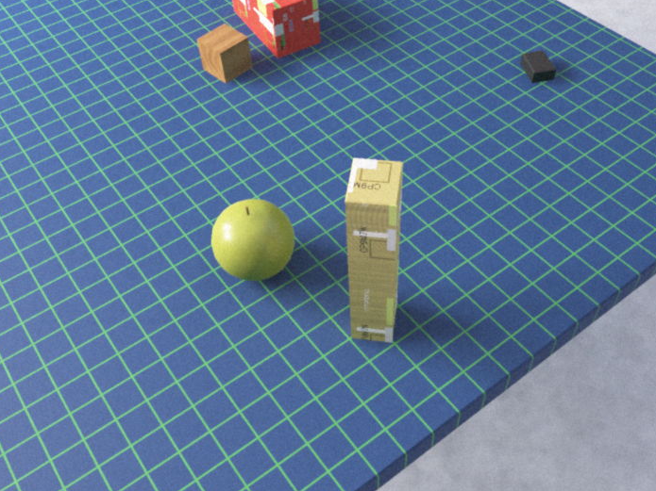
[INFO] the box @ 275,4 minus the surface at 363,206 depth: 366 mm
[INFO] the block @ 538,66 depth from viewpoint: 844 mm
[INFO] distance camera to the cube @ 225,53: 851 mm
